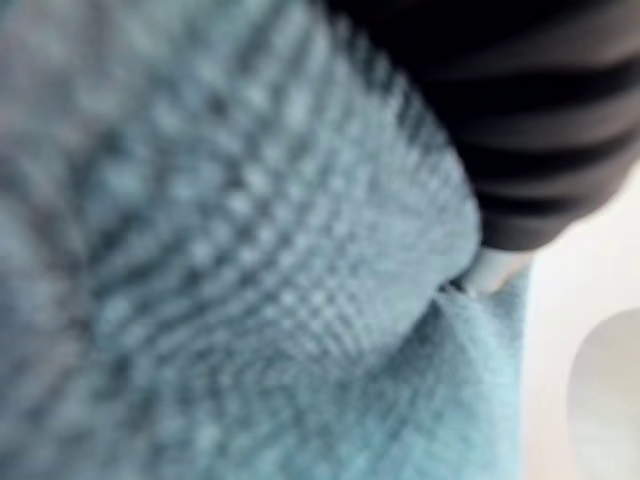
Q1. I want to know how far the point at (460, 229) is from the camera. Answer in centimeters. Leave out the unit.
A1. 8.5

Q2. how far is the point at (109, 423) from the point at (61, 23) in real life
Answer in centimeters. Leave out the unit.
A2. 5.7

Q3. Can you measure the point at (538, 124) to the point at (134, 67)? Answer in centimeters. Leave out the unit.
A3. 7.0

